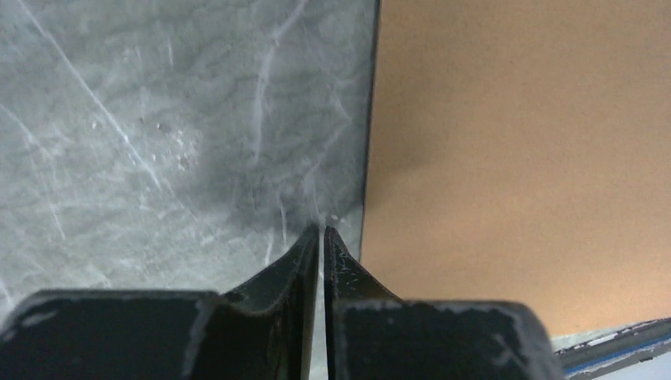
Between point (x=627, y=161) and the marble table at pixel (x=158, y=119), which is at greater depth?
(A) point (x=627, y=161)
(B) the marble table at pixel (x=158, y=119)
A
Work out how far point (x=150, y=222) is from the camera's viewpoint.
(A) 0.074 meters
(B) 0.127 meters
B
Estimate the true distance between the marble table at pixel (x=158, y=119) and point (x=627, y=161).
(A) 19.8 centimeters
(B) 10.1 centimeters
A
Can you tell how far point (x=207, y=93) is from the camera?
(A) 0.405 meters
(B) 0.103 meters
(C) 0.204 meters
B
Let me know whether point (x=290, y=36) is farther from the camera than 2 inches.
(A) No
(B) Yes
B
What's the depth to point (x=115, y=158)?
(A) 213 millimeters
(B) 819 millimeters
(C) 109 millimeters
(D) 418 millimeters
C
